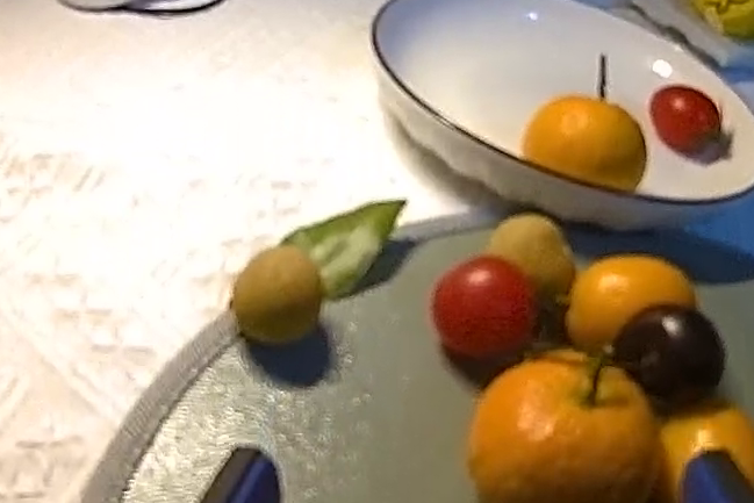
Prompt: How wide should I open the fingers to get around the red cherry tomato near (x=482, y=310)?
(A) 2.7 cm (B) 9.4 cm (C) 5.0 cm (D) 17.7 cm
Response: A

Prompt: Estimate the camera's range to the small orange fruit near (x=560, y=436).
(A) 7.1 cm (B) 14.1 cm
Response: B

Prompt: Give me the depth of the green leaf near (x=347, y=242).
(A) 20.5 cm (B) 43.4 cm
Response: A

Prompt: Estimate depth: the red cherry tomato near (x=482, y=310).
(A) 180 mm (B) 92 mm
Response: A

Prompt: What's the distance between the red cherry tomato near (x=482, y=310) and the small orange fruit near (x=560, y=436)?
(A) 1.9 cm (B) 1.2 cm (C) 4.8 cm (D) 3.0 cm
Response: C

